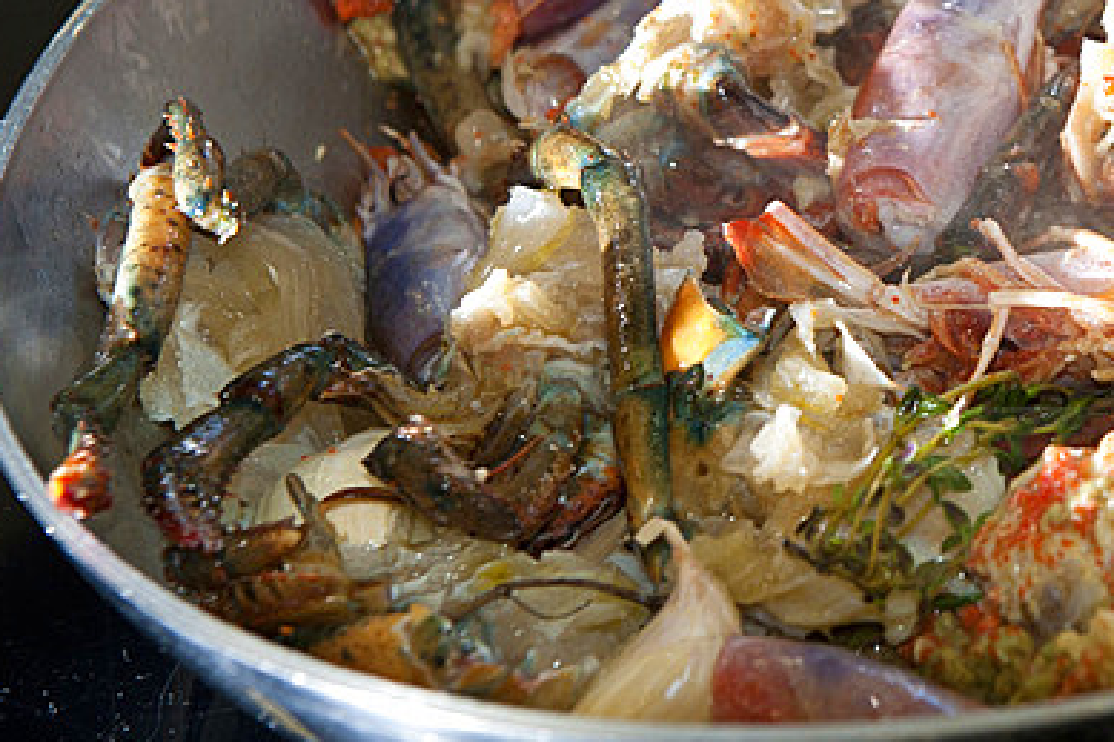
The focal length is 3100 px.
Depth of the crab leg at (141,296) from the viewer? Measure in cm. ~37.3 cm.
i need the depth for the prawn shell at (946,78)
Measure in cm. ~40.3 cm.
